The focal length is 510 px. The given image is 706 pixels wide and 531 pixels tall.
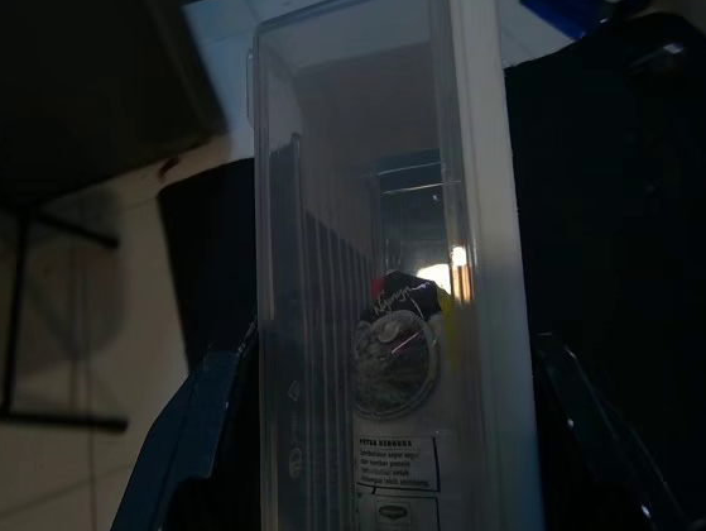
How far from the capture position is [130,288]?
0.88 metres

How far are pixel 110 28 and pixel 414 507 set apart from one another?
2.982ft

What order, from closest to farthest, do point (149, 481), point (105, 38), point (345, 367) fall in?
point (149, 481) < point (345, 367) < point (105, 38)

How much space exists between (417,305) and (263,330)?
0.04 metres

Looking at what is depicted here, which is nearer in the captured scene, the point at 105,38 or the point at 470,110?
the point at 470,110

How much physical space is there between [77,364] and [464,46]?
908mm

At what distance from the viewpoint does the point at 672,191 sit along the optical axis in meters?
0.85

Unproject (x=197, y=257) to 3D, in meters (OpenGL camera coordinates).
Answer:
(-0.275, 0.015, -0.887)

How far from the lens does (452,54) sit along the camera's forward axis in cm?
8.0

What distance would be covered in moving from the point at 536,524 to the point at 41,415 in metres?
0.81

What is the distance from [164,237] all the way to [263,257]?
2.936 feet

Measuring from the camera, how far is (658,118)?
92.7 cm

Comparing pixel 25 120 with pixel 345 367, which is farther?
pixel 25 120

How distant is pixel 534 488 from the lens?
2.77 inches

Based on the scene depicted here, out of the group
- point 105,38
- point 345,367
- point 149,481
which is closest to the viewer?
point 149,481

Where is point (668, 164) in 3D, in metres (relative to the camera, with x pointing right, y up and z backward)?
(0.542, 0.173, -0.872)

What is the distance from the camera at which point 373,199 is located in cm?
14.2

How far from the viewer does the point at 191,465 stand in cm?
6.4

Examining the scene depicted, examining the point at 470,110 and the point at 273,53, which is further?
the point at 273,53

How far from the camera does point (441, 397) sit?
98mm

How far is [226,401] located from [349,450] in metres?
0.04

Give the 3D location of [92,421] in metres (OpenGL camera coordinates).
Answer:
(-0.395, -0.237, -0.753)

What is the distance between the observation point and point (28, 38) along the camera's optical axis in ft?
2.51
